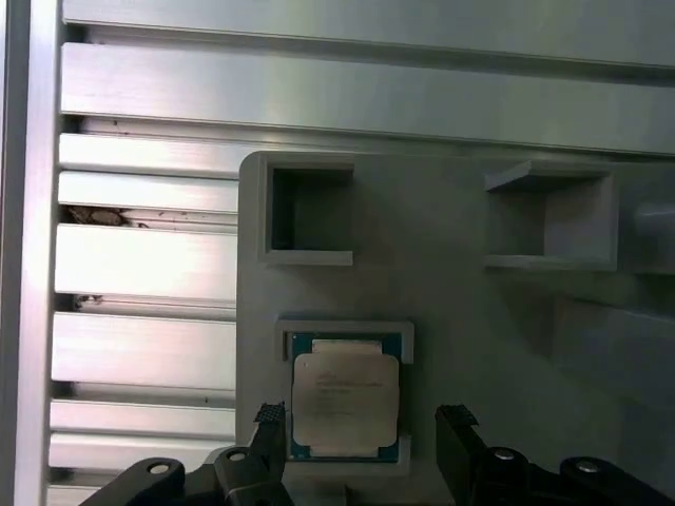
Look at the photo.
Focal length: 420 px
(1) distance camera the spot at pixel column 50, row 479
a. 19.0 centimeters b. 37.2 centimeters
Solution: a.
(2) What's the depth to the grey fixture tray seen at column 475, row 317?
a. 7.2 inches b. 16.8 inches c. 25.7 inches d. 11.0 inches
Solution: a.
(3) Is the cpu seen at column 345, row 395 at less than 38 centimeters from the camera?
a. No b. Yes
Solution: b.
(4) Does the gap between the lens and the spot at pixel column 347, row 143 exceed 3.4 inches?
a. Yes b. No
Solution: a.
